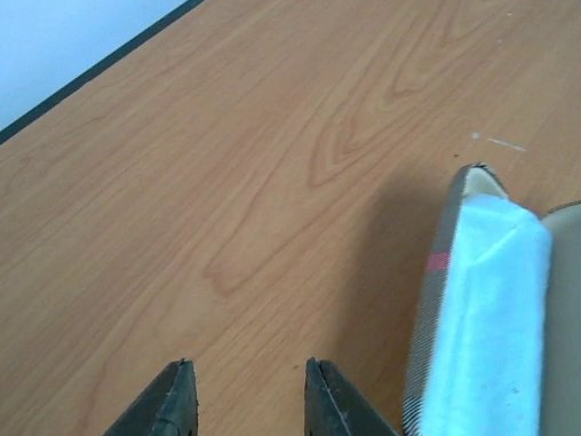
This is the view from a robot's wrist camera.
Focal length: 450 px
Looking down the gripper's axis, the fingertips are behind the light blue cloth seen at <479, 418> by 7.4 centimetres.
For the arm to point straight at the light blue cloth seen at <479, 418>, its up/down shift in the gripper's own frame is 9.0 centimetres down.
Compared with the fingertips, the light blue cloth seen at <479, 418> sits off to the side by 10.4 centimetres to the right.
